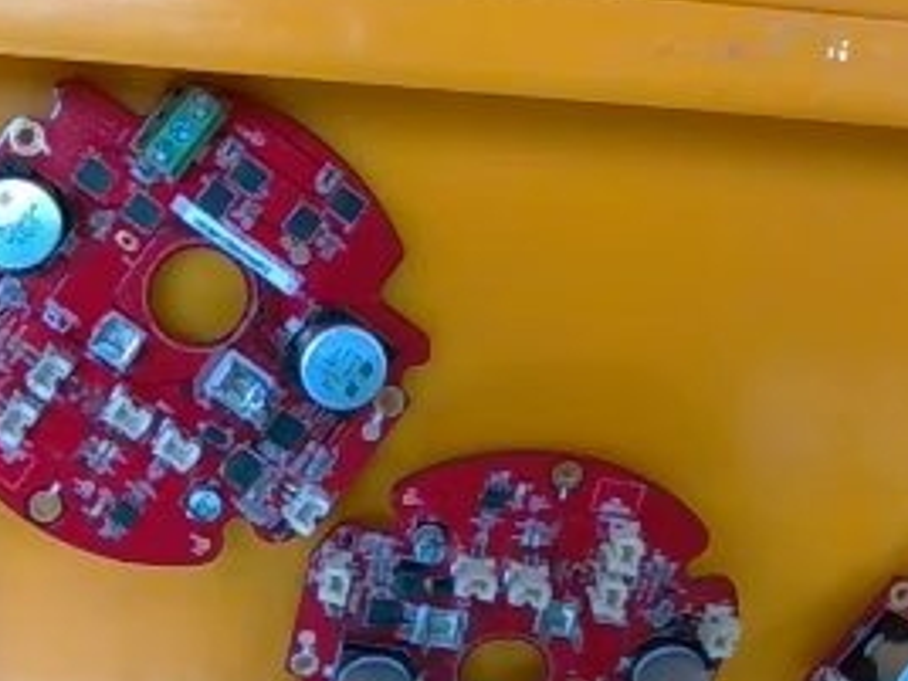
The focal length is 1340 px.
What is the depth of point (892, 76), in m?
0.190
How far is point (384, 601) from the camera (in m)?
0.273
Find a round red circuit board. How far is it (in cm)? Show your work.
Position in the image: (591, 570)
Edges: (309, 567), (710, 680)
Span in pixels = √((710 - 309)² + (680 - 567)²) = 417 px
Real span ≈ 8.5 cm
Depth = focal length · real span / span in pixels = 1340 · 8.5 / 417 = 27.3 cm
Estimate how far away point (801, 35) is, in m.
0.188
